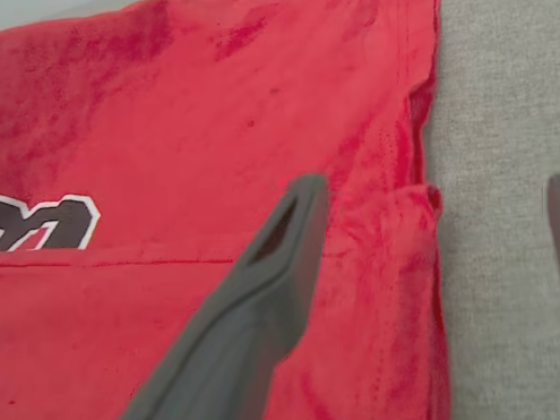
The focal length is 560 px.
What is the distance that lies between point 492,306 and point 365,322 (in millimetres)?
36

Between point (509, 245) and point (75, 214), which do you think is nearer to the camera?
point (509, 245)

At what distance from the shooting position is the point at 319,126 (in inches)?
8.54

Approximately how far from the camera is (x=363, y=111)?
21.0 cm

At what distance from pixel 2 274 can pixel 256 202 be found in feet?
0.327

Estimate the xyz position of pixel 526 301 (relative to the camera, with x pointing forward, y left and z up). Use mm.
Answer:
(143, -66, -26)

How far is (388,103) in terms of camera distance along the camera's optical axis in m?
0.204

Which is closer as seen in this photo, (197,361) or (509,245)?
(197,361)

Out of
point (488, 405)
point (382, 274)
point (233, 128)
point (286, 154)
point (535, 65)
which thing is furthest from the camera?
point (233, 128)

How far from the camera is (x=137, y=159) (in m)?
0.259

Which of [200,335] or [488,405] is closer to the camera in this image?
[200,335]

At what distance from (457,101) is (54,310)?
159 millimetres

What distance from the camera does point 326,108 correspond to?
222 millimetres

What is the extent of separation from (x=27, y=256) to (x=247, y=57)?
0.404 feet

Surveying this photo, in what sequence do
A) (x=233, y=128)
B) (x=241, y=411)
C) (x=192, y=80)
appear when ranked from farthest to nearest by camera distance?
1. (x=192, y=80)
2. (x=233, y=128)
3. (x=241, y=411)

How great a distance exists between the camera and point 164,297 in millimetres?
198

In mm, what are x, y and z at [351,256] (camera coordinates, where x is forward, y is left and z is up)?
(172, -22, -14)

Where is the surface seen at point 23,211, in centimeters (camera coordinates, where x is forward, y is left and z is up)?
(27.2, 10.7, 0.1)

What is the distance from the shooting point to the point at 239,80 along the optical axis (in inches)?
10.39

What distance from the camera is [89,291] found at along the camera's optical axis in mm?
213

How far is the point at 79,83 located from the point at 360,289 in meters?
0.194

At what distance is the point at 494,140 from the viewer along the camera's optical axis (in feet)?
0.580

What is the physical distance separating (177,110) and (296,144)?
0.251 feet
